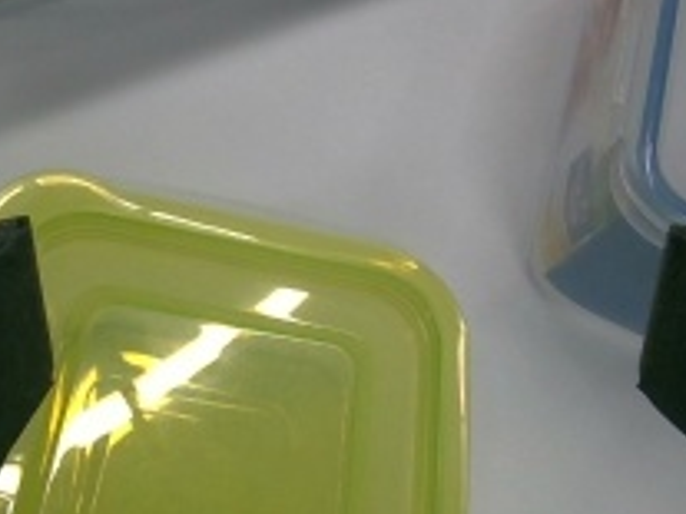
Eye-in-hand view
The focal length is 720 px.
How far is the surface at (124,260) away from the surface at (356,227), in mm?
Best guess: 74 mm.
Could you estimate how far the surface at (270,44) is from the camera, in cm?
I'd estimate 25.6 cm.
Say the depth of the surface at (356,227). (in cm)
The surface at (356,227) sits about 23.2 cm away.
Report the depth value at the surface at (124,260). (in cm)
20.4 cm.
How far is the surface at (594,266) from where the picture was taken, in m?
It's 0.223 m away.
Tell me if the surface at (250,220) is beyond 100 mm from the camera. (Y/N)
Y
